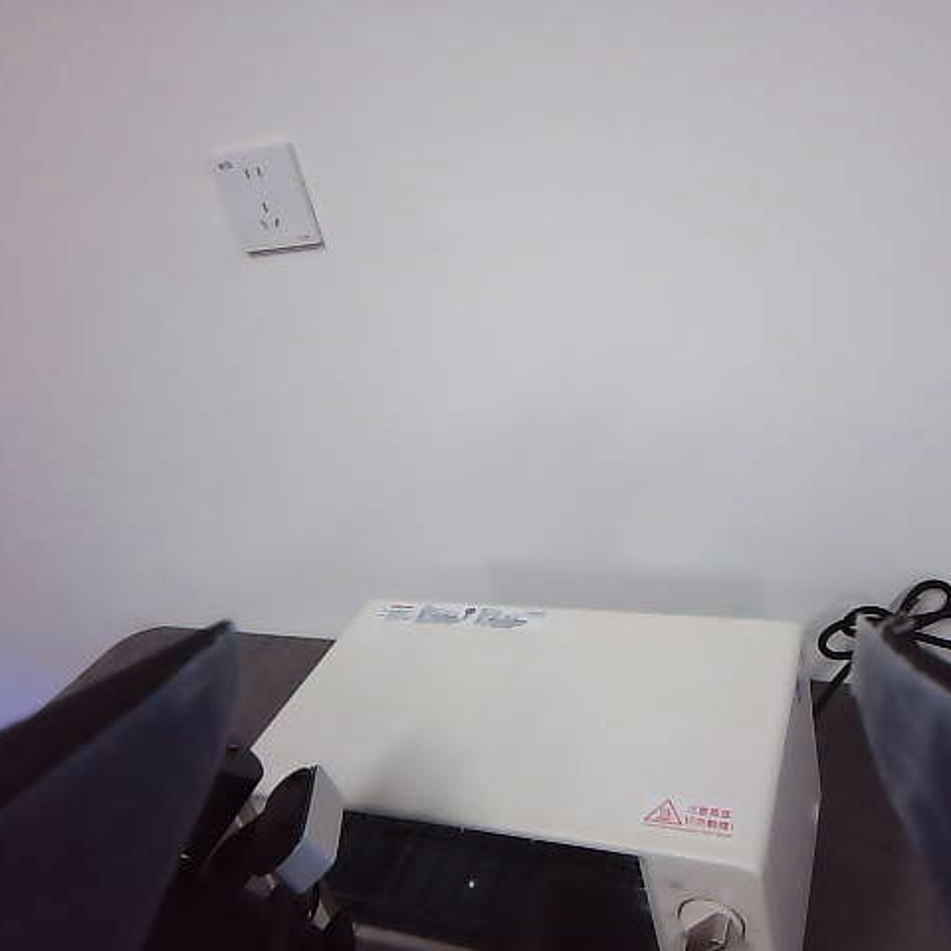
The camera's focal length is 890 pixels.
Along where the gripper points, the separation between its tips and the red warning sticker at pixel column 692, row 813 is 11 in.
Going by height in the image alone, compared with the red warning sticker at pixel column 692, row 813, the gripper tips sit higher.
